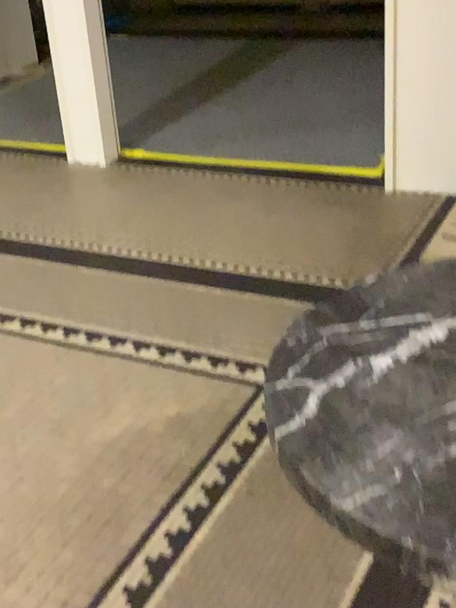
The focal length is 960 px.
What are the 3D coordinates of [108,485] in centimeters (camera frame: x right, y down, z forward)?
(-26, 40, 211)

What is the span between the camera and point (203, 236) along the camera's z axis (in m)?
3.22

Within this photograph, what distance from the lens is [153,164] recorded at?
3836 mm

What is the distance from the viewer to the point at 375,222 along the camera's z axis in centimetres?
318

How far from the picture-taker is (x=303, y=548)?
190 centimetres

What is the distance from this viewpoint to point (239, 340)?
2.60m

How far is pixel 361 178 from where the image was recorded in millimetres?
3514

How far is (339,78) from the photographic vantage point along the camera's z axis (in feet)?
15.4

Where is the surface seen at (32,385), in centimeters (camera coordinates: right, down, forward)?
(-51, 21, 249)

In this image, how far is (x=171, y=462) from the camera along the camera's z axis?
2.17 meters

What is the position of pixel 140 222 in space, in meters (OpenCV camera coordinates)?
(-0.31, -0.29, 3.35)

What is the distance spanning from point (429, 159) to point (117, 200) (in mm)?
1129

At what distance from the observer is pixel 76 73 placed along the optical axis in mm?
3831
